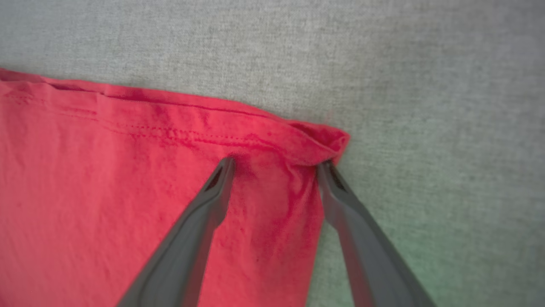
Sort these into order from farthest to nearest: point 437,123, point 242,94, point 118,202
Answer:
point 118,202 → point 242,94 → point 437,123

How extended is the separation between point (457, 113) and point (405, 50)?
3.2cm

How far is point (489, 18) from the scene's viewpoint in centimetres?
7.3

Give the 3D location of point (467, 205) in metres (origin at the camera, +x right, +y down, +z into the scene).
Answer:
(0.077, 0.021, 0.079)

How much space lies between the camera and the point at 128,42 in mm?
116

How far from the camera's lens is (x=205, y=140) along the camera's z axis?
106mm

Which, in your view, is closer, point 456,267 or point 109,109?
point 456,267

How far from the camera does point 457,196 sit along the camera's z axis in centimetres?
8.0

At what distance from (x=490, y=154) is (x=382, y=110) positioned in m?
0.043

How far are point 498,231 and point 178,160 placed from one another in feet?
0.476

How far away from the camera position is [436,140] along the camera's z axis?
0.265 feet

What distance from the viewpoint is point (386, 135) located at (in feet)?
0.283

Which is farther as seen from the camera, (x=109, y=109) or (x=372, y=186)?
(x=109, y=109)

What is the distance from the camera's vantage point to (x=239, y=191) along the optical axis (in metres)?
0.102

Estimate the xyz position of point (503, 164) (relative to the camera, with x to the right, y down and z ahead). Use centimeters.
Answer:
(8.7, 0.5, 7.4)

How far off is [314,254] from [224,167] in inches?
2.35

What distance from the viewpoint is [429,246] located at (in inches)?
3.31

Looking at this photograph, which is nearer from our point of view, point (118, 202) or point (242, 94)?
point (242, 94)

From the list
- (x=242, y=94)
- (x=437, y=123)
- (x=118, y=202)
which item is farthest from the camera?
(x=118, y=202)

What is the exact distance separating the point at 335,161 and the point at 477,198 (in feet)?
0.183

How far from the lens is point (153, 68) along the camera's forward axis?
4.44 inches

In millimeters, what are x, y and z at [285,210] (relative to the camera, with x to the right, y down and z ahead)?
(6, 27, 97)

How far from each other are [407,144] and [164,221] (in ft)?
0.422
